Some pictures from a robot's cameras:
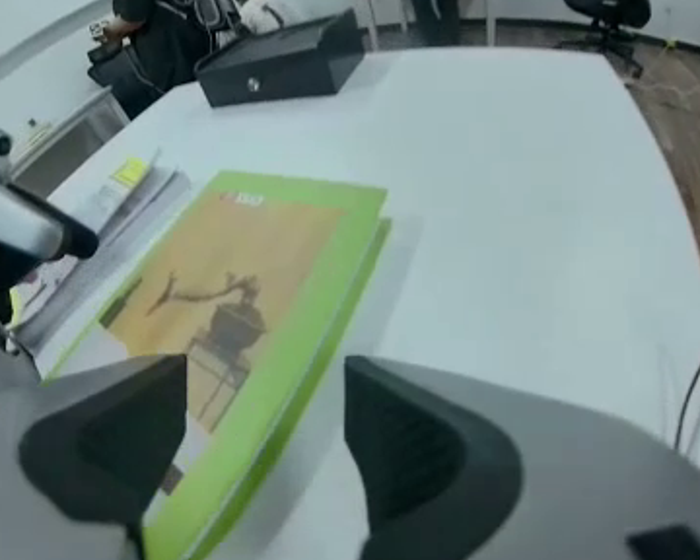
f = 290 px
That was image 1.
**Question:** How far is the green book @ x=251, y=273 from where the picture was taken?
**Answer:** 0.168 m

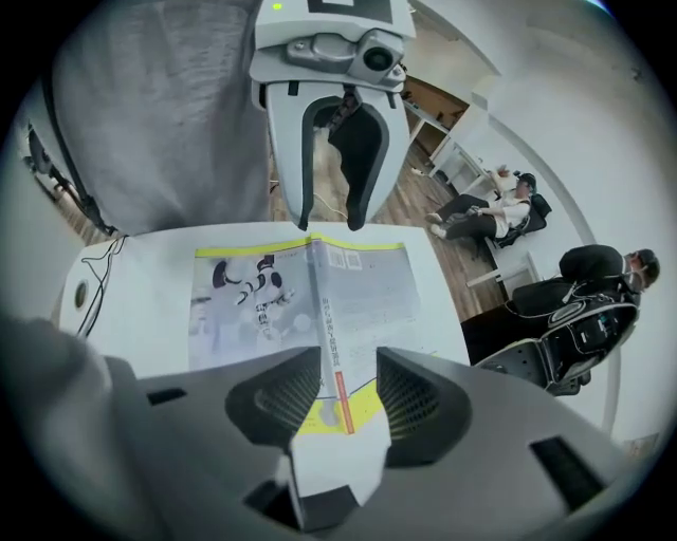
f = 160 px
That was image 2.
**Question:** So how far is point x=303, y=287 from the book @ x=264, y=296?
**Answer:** 0.056 m

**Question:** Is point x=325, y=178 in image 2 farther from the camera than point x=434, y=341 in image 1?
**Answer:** yes

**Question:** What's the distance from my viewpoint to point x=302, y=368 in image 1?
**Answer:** 0.139 m

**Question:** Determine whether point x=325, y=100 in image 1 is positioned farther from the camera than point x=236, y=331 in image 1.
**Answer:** yes

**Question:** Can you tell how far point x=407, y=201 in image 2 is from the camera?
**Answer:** 1.759 m

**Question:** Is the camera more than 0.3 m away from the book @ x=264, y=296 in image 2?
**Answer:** no

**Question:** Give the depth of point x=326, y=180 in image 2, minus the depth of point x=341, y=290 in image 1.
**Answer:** 1.315 m

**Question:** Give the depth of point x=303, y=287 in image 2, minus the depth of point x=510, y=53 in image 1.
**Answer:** -0.094 m

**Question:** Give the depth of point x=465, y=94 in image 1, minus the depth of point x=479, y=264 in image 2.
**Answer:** -1.483 m

